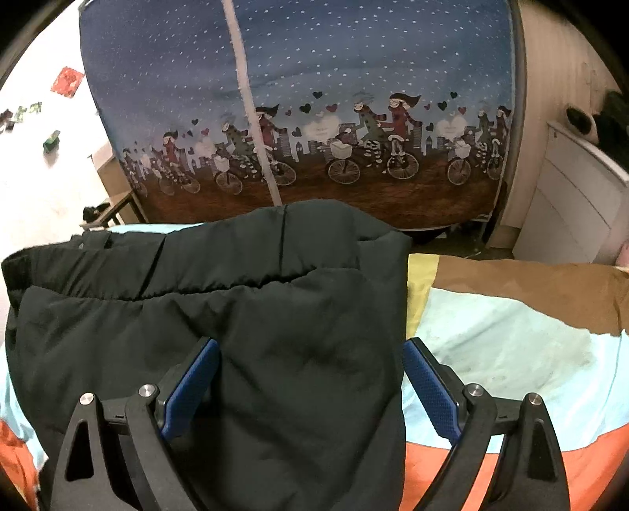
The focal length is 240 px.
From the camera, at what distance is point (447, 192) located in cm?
62.7

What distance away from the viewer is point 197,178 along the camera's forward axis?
2.396 ft

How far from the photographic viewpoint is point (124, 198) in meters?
0.83

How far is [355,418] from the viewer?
4.48 inches

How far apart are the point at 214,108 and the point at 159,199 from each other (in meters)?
0.52

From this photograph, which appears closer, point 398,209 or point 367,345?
point 367,345

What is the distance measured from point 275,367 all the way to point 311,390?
2.5cm

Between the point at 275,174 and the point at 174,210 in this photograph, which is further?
the point at 174,210

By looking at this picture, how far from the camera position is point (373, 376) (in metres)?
0.13

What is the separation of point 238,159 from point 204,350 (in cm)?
68.1

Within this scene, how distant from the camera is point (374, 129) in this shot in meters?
0.53

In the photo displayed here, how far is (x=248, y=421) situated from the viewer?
0.11 meters

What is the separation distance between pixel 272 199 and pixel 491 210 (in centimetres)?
77.8

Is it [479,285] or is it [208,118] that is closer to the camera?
[479,285]

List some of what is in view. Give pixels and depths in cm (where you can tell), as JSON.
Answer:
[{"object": "black padded jacket", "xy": [235, 314]}, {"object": "fabric wardrobe", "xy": [314, 117], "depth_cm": 53.0}]

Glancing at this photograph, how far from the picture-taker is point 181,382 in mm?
76

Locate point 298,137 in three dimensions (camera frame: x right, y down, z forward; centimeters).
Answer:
(-3.1, -35.6, 57.9)

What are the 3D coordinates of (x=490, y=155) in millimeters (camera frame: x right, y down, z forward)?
(544, -345, 514)
